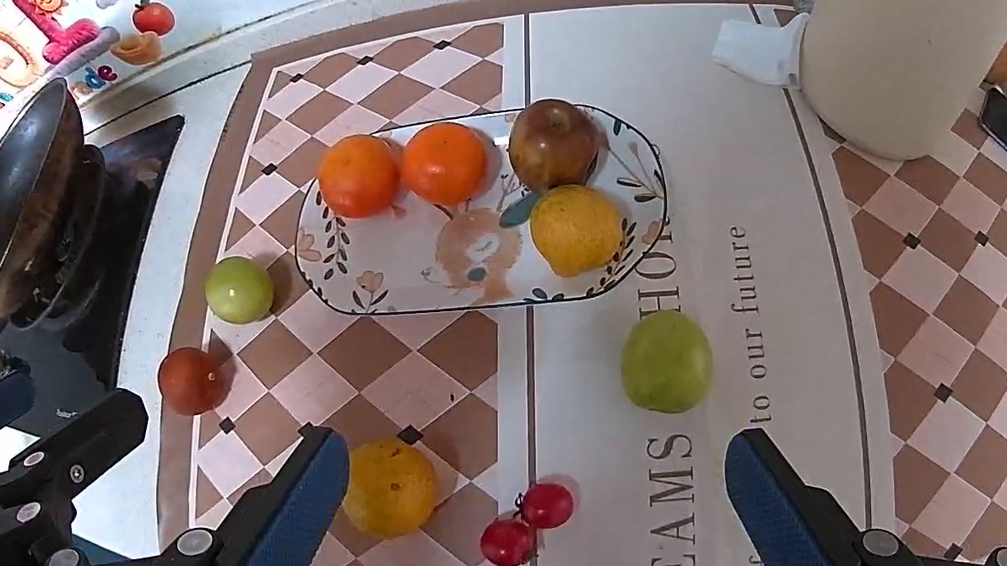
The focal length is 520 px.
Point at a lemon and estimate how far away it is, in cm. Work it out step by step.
Pixel: (573, 223)
Endpoints: (549, 192), (604, 264)
Size in the image = √((604 − 549)² + (264 − 192)²) = 91 px
True size ≈ 5.6 cm
Depth = focal length × true size / size in the image = 520 × 5.6 / 91 = 32.0 cm
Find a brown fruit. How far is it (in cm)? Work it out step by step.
Pixel: (554, 146)
Endpoints: (531, 189), (573, 105)
Size in the image = √((573 − 531)² + (189 − 105)²) = 94 px
True size ≈ 6.4 cm
Depth = focal length × true size / size in the image = 520 × 6.4 / 94 = 35.4 cm
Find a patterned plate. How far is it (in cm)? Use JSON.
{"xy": [419, 256], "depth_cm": 37.7}
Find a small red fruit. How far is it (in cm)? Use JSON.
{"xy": [545, 504], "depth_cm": 29.1}
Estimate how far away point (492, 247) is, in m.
0.37
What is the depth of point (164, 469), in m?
0.36
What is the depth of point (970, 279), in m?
0.31
